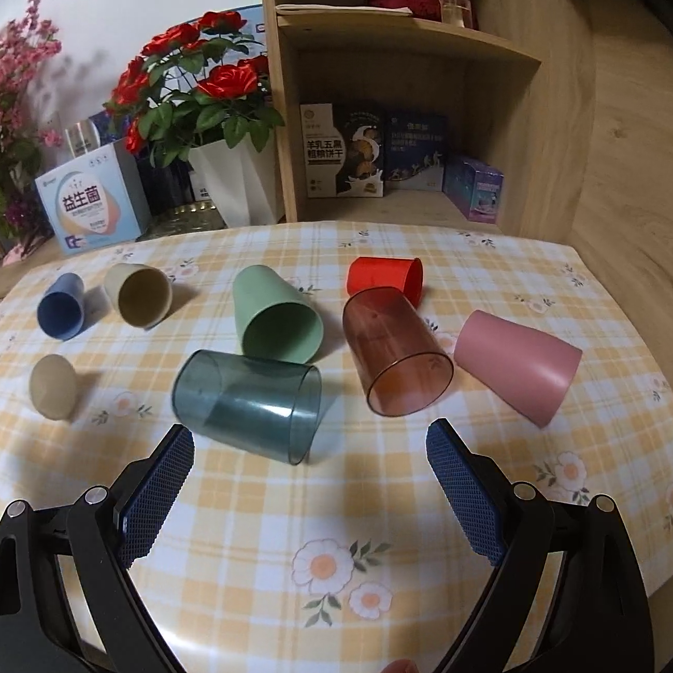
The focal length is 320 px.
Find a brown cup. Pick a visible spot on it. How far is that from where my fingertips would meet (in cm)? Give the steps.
Where the fingertips would meet: at (310, 432), depth ≈ 12.9 cm
Brown cup: at (388, 344), depth ≈ 21.4 cm
Ahead = object depth − fingertip depth = 21.4 − 12.9 = 8.5 cm
Right of the fingertips ≈ 5.4 cm
Down from the fingertips ≈ -3.6 cm
Straight-line distance = √(ahead² + right² + down²) = √(8.5² + 5.4² + (-3.6)²) = 10.7 cm
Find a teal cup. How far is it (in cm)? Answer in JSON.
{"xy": [256, 405], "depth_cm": 18.7}
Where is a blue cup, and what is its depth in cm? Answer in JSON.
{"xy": [60, 312], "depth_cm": 35.3}
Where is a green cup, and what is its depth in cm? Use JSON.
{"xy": [276, 324], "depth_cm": 30.7}
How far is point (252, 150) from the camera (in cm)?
42.7
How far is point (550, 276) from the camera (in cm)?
37.7
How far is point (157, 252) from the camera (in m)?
0.491
